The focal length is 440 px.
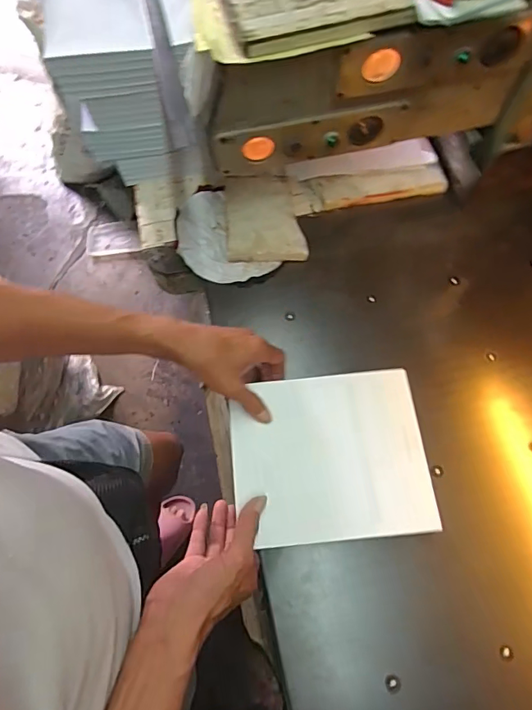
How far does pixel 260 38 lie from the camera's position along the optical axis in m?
0.384

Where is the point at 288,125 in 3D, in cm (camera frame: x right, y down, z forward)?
(2.6, -26.9, 49.9)

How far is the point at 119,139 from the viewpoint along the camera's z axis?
605 mm

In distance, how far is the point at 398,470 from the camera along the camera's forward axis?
0.488m

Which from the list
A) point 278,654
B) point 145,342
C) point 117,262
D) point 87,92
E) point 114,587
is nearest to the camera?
point 114,587

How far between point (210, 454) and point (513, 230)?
1098 millimetres

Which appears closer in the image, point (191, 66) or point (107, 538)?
point (107, 538)

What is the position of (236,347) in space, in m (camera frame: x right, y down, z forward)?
(-0.030, -0.009, 0.456)

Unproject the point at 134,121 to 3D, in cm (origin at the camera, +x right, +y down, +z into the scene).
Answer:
(-18.0, -32.0, 57.8)

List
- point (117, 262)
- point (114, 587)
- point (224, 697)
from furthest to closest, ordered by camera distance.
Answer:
1. point (117, 262)
2. point (224, 697)
3. point (114, 587)

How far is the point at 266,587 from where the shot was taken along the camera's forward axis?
1.619ft

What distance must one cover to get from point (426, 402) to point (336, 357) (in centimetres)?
12.2

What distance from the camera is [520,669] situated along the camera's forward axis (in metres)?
0.463

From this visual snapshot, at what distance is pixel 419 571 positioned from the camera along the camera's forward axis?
0.495m

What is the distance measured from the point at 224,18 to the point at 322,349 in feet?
1.267

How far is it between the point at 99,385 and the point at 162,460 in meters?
0.752

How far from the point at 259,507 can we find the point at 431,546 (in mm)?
202

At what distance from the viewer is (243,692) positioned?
1.211 meters

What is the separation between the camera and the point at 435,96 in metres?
0.510

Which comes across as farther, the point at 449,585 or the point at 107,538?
the point at 449,585

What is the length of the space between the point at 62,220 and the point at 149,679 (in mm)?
1836

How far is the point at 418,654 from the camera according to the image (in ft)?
1.544

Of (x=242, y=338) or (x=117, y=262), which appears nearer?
(x=242, y=338)
